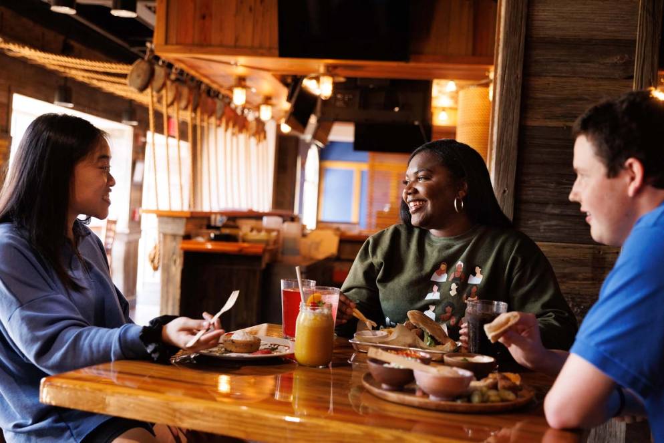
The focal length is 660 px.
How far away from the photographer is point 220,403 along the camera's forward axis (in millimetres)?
1270

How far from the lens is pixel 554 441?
1.16 meters

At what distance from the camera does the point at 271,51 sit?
600 centimetres

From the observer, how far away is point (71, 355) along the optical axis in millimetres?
1579

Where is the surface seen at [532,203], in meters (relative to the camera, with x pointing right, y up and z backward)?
(0.87, 0.08, -2.87)

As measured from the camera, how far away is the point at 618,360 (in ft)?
3.67

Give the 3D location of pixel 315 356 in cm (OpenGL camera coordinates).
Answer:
(-4, -34, -165)

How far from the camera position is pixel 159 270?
12.0 meters

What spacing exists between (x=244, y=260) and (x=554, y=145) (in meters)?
3.58

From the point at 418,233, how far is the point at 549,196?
77 cm

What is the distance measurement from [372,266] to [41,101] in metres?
6.51

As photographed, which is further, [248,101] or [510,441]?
[248,101]

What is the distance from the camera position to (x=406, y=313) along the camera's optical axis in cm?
227

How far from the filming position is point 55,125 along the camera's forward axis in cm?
188

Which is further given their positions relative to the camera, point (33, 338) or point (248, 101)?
point (248, 101)

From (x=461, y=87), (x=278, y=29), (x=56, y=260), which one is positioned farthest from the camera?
(x=461, y=87)

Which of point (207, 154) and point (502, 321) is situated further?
point (207, 154)

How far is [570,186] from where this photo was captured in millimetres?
2834

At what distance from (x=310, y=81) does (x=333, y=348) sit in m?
5.22

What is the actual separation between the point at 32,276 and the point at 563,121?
7.19 feet

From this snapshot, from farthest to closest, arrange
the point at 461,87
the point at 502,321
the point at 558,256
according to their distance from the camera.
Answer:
the point at 461,87 → the point at 558,256 → the point at 502,321

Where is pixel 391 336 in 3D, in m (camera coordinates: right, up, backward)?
(0.16, -0.31, -1.81)

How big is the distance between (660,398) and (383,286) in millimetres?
1237
